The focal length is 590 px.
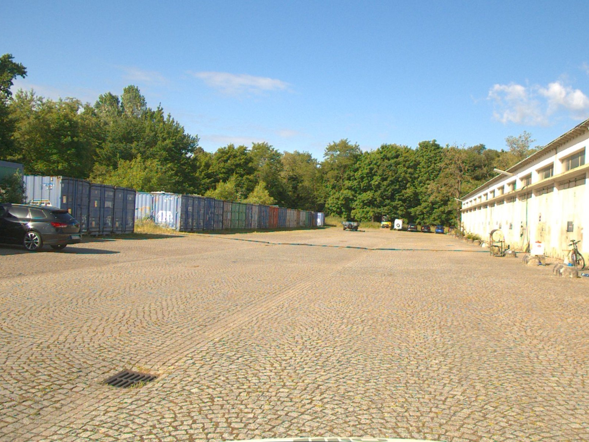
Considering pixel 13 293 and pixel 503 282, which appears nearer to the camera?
pixel 13 293

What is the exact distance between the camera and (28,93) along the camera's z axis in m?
62.4

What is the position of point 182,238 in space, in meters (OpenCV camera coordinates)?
(-6.50, 0.98, 34.59)

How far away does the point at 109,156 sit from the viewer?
7474cm

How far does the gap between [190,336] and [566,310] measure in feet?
23.5

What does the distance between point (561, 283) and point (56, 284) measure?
1282 cm

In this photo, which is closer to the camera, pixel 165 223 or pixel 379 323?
pixel 379 323

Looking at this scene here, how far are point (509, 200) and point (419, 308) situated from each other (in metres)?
37.6

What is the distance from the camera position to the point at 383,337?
8090mm

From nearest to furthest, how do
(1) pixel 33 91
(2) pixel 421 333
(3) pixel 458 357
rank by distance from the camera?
(3) pixel 458 357
(2) pixel 421 333
(1) pixel 33 91

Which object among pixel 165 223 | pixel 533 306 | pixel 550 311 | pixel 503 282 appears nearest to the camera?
pixel 550 311

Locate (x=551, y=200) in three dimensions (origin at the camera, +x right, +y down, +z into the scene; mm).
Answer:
(13754, -1042, 31514)

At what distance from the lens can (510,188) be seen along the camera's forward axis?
47162mm

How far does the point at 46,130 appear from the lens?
62659mm

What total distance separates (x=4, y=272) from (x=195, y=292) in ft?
17.8

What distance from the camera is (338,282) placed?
15.2m

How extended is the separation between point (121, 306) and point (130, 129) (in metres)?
69.7

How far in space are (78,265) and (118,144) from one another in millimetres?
65578

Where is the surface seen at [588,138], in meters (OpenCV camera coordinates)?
(12.20, -3.27, 24.39)

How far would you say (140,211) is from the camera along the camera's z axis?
42659mm

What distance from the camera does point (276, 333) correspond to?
327 inches

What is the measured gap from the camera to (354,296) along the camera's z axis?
12.6m

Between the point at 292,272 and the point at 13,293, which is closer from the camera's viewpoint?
the point at 13,293
